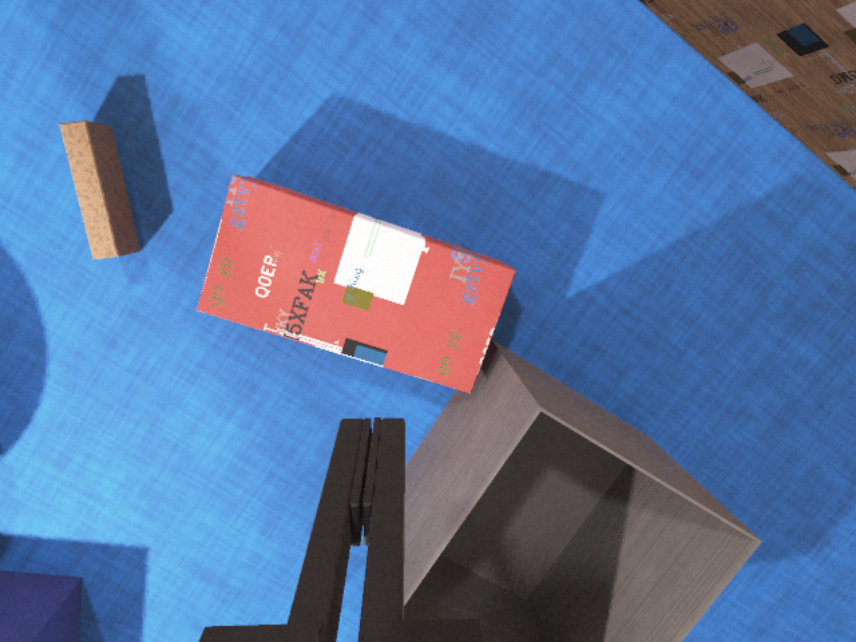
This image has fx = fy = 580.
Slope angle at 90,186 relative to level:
0°
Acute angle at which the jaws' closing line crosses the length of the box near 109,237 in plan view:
83°
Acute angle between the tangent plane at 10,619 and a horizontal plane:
90°
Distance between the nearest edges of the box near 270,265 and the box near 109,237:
2.3 in
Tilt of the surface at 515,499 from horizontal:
0°
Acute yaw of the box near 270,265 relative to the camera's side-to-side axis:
19°
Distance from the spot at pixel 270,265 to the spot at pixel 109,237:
4.1 in
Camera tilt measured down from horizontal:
77°
